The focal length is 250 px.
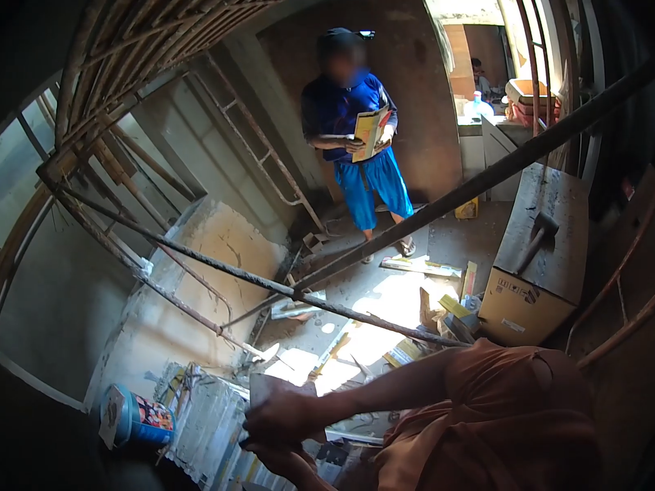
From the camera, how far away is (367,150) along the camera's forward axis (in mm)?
1098

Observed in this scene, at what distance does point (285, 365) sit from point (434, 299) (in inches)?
42.43

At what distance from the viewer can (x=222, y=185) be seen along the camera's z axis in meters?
1.602

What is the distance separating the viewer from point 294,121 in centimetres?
193.9

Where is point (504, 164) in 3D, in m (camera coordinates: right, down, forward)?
(0.182, -0.085, 0.203)

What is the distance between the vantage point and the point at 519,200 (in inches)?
33.03

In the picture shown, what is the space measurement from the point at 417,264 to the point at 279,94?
1.640 metres

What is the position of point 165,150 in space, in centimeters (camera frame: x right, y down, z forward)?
(-99.2, -59.7, 124.5)

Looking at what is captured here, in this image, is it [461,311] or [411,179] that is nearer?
[461,311]

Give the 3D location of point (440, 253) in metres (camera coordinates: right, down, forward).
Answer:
(0.802, 0.052, 1.666)

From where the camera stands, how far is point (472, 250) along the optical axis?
1580mm

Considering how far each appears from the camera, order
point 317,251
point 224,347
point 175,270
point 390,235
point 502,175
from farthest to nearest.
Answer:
point 317,251 → point 224,347 → point 175,270 → point 390,235 → point 502,175

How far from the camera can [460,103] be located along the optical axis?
2.349 m

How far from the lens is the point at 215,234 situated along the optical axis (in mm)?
1568

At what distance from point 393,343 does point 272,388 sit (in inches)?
45.23

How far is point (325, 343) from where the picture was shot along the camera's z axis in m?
1.569

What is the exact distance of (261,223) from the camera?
1.941m

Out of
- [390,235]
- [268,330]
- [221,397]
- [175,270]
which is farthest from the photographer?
[268,330]

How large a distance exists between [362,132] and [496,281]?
80.0 centimetres

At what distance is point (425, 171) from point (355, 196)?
688 millimetres

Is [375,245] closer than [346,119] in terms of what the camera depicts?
Yes

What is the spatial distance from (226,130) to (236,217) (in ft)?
2.079
